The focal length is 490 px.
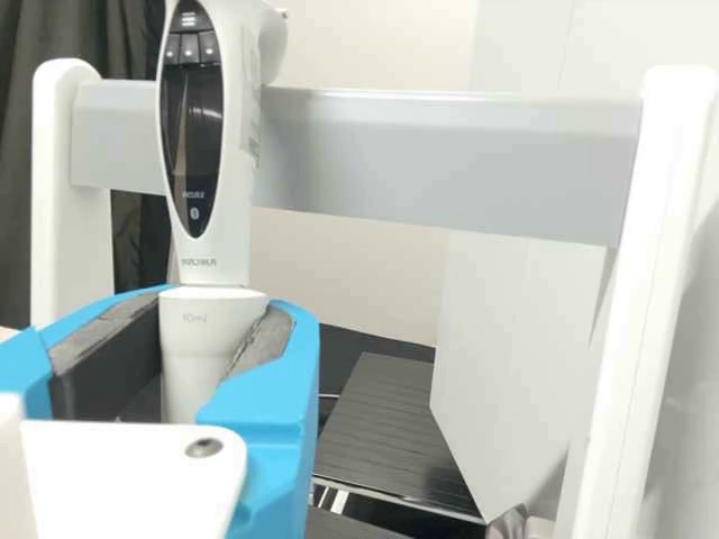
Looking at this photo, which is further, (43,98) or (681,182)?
(43,98)

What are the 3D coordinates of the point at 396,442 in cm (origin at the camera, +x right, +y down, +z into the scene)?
(3.6, 19.8, 55.8)

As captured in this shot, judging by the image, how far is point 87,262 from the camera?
0.263 m

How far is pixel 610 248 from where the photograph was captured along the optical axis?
7.32 inches

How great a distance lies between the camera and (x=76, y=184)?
0.813 feet

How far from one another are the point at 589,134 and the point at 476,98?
0.135 ft

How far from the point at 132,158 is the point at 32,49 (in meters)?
0.847

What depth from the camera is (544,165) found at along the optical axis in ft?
0.577

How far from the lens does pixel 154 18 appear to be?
3.349 ft

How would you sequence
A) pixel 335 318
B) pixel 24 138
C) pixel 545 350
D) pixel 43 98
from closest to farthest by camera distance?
pixel 43 98 < pixel 545 350 < pixel 24 138 < pixel 335 318

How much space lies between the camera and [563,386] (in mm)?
292

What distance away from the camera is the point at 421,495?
0.489m

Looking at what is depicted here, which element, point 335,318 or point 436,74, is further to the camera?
point 335,318

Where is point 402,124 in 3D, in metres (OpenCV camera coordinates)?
(0.015, -0.056, 0.189)

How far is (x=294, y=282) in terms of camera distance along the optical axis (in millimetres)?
1151

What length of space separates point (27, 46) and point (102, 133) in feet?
2.720

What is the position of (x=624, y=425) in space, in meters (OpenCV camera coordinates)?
(0.090, 0.054, 0.172)

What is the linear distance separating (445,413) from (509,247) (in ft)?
0.707

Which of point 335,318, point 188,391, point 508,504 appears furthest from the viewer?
point 335,318

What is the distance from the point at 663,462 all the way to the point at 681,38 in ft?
0.619

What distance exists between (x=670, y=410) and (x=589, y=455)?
0.244 ft

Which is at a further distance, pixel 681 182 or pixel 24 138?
pixel 24 138

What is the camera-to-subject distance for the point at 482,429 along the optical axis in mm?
410
